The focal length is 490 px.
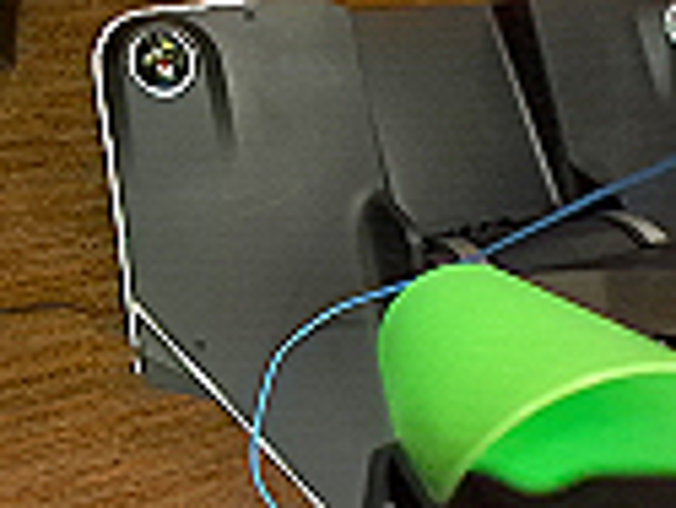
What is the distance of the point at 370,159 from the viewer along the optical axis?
43.6cm

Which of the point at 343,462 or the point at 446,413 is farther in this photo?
the point at 343,462

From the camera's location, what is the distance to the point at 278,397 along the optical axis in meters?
0.389

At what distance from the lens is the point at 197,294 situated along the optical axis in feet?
1.277

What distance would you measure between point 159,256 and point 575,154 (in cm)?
40.3

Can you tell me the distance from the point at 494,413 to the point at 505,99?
0.478 metres

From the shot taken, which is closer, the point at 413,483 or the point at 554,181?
the point at 413,483

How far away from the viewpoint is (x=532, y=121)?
1.683 feet

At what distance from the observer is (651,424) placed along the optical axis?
14.0cm

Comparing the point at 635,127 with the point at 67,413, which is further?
the point at 67,413

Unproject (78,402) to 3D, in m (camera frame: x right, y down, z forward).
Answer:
(-0.353, 0.202, 0.652)

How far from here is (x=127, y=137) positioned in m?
0.390

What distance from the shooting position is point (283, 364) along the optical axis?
393mm

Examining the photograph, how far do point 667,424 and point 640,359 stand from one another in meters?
0.046

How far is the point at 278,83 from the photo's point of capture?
429mm

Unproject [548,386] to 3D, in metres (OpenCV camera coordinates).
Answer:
(0.043, 0.027, 0.103)

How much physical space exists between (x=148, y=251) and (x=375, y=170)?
0.670ft

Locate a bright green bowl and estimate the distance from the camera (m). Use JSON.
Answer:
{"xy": [543, 391], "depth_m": 0.102}
